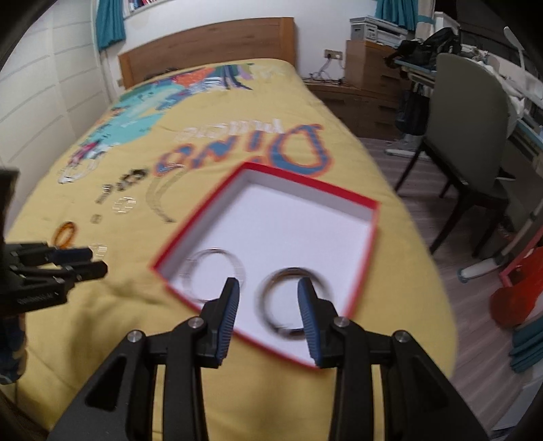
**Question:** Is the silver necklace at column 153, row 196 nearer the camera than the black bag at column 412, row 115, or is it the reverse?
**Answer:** silver necklace

